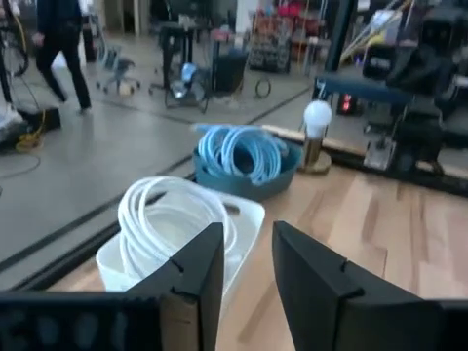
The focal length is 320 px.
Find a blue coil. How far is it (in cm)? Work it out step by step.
Position in the image: (225, 139)
Edges: (198, 143), (281, 161)
Apparent size = √((281 - 198)² + (161 - 143)²) = 85 px
Actual size ≈ 15.2 cm
Depth = focal length · actual size / apparent size = 320 · 15.2 / 85 = 57.2 cm
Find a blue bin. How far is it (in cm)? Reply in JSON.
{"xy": [236, 185], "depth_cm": 52.6}
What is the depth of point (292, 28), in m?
3.915
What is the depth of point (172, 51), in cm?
360.3
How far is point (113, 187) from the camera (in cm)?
205.4
